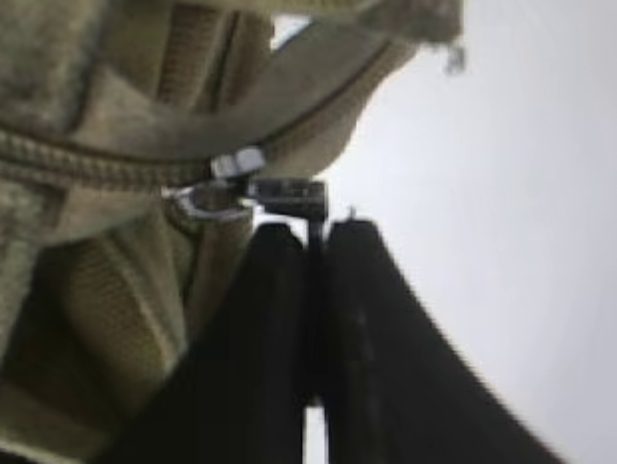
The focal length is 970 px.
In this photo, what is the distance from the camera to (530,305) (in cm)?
32.5

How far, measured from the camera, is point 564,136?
30.0 centimetres

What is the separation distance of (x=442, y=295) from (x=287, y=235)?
8.62 inches

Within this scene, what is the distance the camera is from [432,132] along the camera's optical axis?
304 millimetres

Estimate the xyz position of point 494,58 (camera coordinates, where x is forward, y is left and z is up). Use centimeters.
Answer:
(29.2, -5.7, 5.2)

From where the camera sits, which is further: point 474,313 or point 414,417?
point 474,313

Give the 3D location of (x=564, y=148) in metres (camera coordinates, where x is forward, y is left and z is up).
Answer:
(0.301, -0.079, 0.026)

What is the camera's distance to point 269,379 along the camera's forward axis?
8.6 cm

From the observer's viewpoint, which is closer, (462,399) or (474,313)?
(462,399)

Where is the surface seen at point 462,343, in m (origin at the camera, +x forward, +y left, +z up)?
(0.333, -0.052, -0.037)

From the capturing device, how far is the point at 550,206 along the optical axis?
31.0 cm

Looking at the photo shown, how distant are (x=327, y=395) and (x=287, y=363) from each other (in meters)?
0.02

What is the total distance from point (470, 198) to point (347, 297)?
21.9cm

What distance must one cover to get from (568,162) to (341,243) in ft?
0.68

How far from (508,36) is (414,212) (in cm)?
6.4

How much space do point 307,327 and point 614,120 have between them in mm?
216

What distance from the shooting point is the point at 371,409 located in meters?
0.08

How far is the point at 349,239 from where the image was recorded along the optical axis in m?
0.11

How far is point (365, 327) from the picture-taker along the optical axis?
0.09 meters

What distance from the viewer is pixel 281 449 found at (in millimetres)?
79
